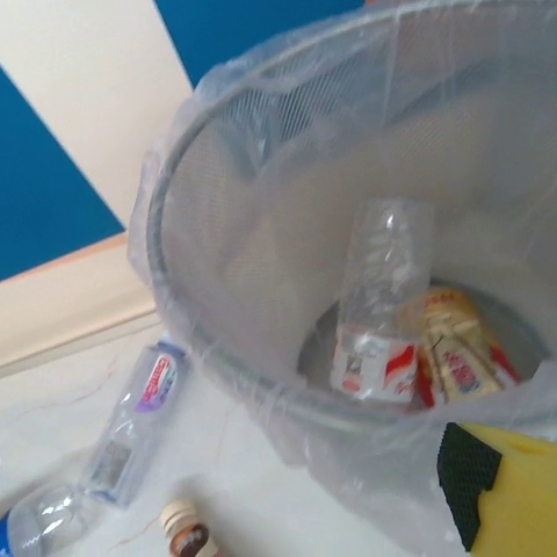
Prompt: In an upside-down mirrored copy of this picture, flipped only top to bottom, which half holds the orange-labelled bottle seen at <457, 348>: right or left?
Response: Right.

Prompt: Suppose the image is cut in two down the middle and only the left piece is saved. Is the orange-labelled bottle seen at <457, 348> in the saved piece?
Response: No.

